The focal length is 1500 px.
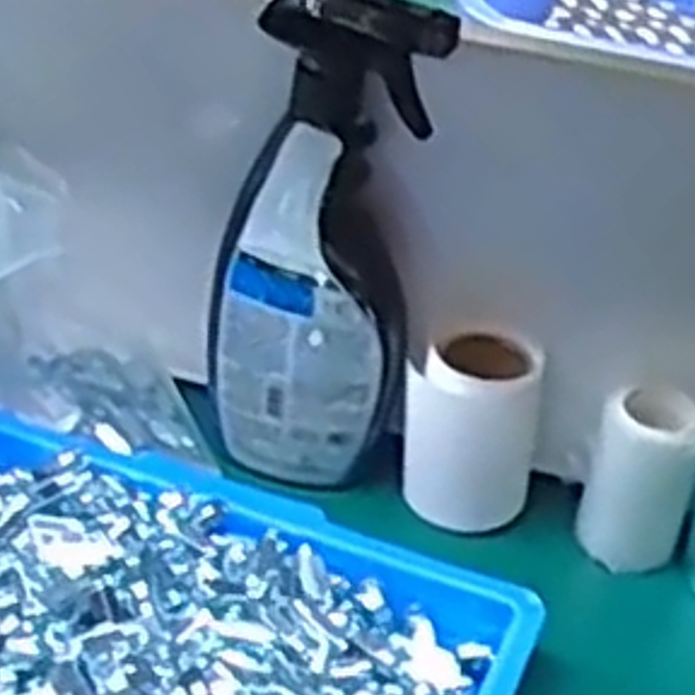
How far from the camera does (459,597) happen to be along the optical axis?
635 mm

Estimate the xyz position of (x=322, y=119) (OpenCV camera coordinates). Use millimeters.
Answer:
(-11, -99, 647)

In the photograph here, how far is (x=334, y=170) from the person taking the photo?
0.639 m

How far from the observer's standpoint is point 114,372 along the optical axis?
76.6cm

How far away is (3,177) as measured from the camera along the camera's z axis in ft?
2.173

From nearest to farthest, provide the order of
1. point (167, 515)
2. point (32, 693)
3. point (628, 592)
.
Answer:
point (32, 693)
point (167, 515)
point (628, 592)

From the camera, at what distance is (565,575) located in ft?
2.343

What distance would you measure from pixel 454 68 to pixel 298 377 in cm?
16.5

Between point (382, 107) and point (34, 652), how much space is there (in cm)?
26.3

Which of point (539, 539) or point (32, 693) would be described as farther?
point (539, 539)

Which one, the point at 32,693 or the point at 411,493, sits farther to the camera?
the point at 411,493

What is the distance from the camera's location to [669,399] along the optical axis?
27.80 inches

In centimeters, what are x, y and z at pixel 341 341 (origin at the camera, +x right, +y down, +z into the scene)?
(-0.3, -0.3, 68.4)

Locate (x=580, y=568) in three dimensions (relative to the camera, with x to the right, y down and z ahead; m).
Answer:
(0.109, 0.103, 0.717)

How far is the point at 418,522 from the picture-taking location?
2.414 feet

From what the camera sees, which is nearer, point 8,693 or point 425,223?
point 8,693

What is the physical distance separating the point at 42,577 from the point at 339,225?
202 millimetres

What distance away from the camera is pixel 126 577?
62.0 centimetres

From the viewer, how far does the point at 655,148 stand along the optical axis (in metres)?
0.667

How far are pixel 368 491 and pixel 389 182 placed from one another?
0.542 ft

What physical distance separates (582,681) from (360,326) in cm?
18.4

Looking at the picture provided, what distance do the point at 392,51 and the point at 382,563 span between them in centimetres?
21.7

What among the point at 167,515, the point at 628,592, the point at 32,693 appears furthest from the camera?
the point at 628,592
